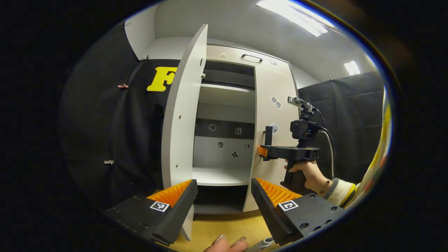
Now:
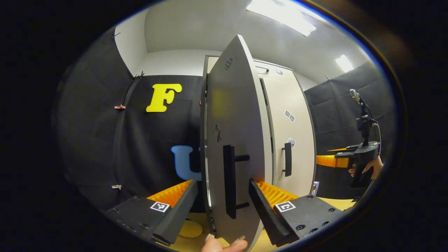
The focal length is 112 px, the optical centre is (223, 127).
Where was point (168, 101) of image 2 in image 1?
[168, 82]
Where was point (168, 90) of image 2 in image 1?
[169, 72]
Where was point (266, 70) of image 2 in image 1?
[260, 59]
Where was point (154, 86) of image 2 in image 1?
[156, 68]
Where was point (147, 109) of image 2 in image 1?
[148, 88]
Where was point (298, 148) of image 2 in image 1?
[281, 134]
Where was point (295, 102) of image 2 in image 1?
[284, 90]
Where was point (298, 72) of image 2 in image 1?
[301, 68]
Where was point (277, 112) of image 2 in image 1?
[263, 97]
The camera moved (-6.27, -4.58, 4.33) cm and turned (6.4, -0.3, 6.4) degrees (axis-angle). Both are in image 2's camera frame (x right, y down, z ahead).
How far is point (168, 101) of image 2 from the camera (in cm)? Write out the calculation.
Match in image 1: (168, 82)
Lens distortion: too large to triangulate
Estimated depth ~ 86.9 cm
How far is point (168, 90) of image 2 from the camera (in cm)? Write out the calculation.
Match in image 1: (169, 72)
Lens distortion: too large to triangulate
Estimated depth ~ 90.2 cm
